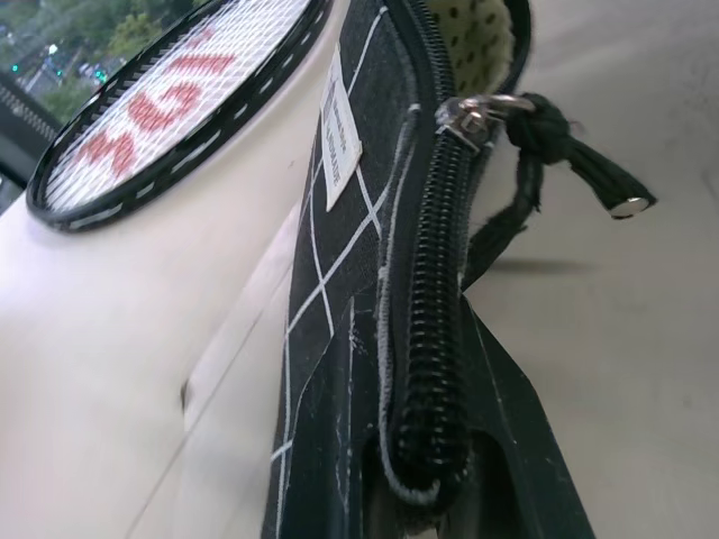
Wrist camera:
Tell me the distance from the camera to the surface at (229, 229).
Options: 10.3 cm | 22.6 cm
22.6 cm
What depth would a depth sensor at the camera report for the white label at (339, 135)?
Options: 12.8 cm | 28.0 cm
12.8 cm
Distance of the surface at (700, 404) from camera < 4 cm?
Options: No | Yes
No
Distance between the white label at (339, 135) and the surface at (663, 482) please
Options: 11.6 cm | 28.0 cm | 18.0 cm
11.6 cm
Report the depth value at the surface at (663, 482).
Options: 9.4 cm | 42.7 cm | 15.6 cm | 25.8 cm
9.4 cm
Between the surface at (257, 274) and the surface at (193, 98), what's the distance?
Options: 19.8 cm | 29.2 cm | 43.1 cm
19.8 cm
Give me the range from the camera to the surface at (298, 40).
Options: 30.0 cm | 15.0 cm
30.0 cm
